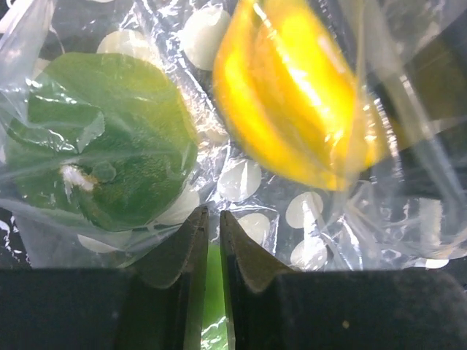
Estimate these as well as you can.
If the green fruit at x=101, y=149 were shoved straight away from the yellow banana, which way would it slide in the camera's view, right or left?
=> Left.
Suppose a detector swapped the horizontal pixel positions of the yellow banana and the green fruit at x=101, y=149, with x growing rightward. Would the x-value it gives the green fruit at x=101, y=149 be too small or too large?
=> Too large.
